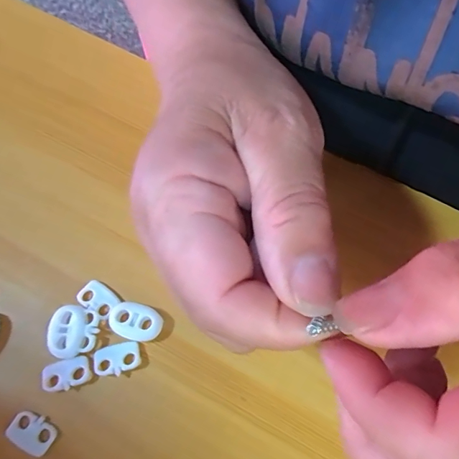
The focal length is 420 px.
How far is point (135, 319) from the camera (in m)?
0.175
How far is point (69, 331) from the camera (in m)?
0.174
